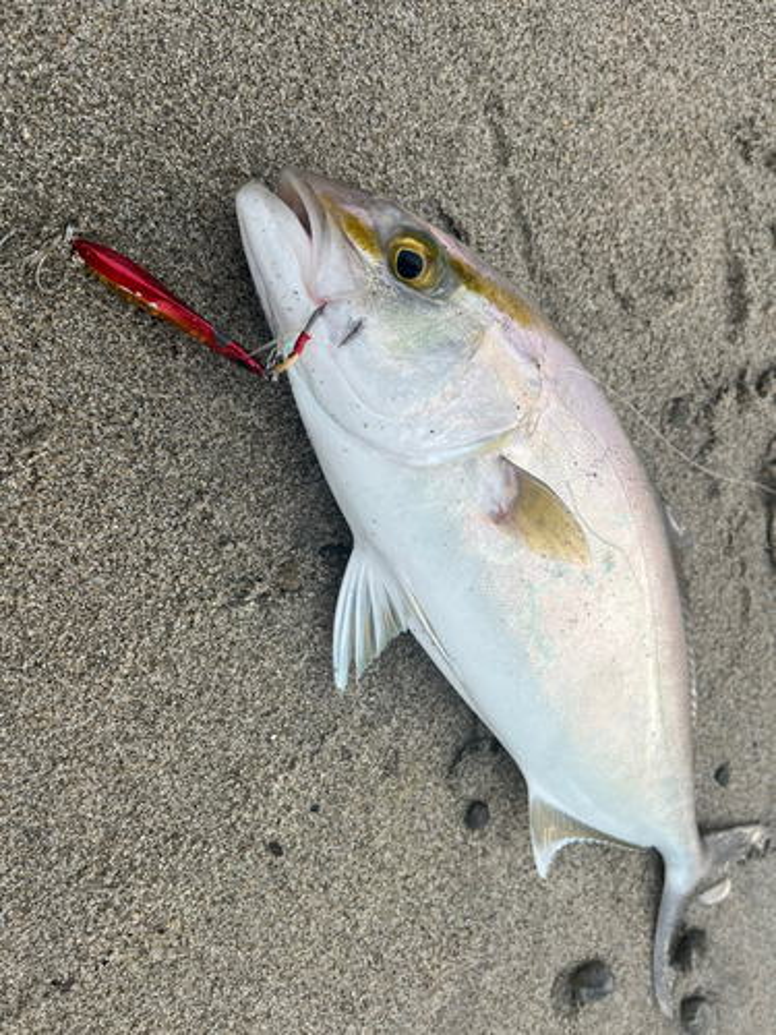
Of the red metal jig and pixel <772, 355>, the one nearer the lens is the red metal jig.
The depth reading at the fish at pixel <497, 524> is 0.30 metres.
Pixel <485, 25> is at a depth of 0.34 metres.
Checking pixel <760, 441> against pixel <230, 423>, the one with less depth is pixel <230, 423>.
